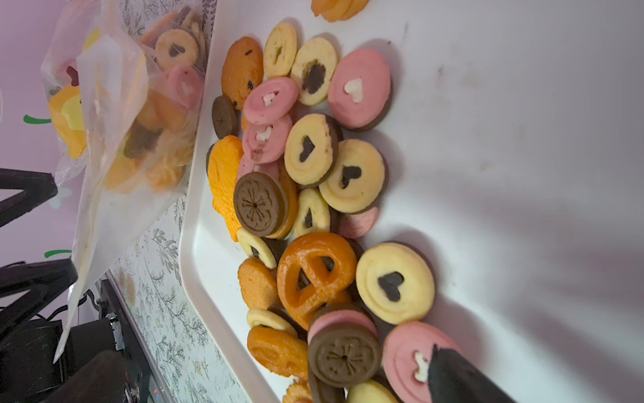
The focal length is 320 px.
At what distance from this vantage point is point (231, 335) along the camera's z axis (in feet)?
0.77

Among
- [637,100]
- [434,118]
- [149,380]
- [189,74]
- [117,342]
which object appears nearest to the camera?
[637,100]

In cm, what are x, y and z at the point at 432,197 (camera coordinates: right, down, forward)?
(4.2, -0.2, 13.3)

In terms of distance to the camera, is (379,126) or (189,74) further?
(189,74)

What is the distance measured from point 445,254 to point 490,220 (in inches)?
0.79

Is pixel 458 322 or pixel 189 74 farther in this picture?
pixel 189 74

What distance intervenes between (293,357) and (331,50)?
0.14 meters

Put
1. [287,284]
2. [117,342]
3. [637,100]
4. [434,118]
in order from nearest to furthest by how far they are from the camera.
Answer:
1. [637,100]
2. [434,118]
3. [287,284]
4. [117,342]

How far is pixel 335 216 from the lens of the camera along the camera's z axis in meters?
0.15

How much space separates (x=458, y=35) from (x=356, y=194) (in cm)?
6.5

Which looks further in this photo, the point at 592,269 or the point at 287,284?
the point at 287,284

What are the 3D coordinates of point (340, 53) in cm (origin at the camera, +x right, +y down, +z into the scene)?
(0.8, -6.7, 15.6)

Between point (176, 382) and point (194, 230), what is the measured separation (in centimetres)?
16.9

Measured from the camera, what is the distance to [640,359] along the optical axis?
0.10 metres

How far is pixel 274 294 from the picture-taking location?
0.18 metres

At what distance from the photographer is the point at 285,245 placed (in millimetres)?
185

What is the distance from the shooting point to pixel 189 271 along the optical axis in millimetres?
265

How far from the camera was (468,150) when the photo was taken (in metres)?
0.12

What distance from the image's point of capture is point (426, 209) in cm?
13.5

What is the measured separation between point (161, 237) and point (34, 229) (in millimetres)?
452

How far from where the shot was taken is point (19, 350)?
31.5 cm

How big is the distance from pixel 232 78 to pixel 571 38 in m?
0.17

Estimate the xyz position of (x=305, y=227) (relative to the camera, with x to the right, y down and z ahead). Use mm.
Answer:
(-10, 12, 167)
